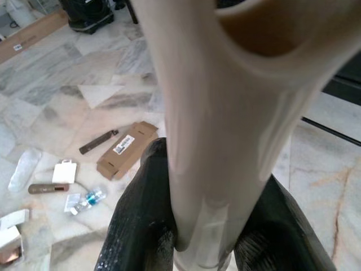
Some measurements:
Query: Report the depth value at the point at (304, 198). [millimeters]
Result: roughly 751 mm
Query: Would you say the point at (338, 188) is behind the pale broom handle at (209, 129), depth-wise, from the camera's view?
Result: yes
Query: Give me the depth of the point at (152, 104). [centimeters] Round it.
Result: roughly 111 cm
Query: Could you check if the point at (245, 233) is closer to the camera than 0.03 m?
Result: no
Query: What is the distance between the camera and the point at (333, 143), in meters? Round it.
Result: roughly 0.84 m
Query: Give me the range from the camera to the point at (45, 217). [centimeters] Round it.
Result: roughly 87 cm
